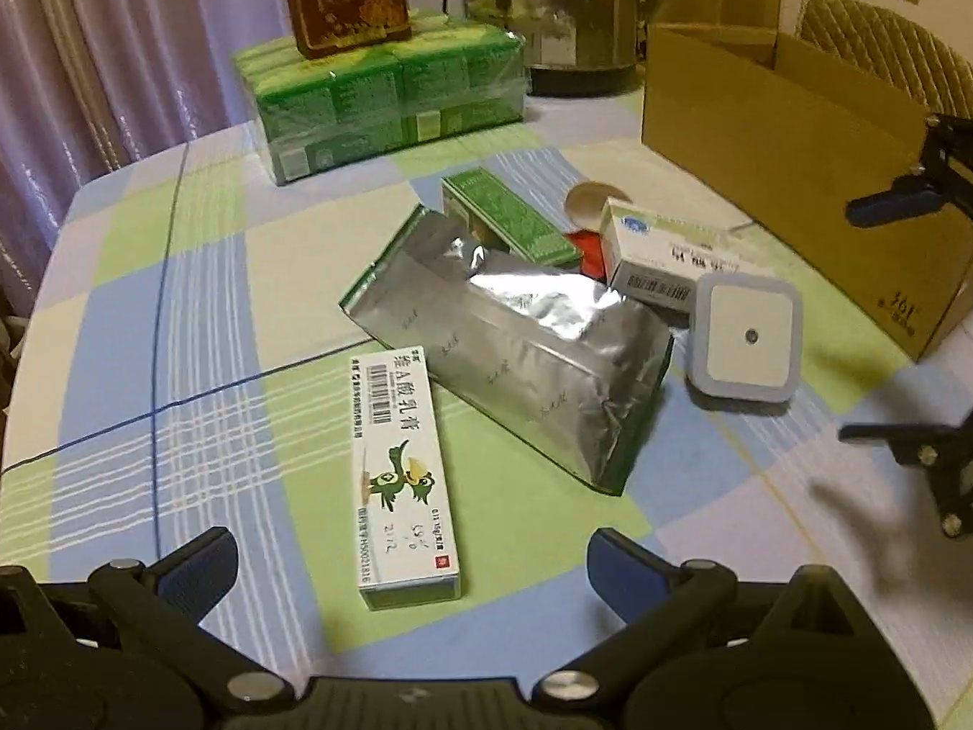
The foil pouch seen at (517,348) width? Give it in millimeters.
approx. 81 mm
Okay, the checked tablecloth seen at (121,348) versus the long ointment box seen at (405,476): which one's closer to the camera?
the long ointment box
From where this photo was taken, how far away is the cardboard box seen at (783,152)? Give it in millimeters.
approx. 299 mm
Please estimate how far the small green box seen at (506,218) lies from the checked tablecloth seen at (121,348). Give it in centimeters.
approx. 27.6 cm
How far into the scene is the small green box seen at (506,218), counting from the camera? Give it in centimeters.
approx. 29.1 cm
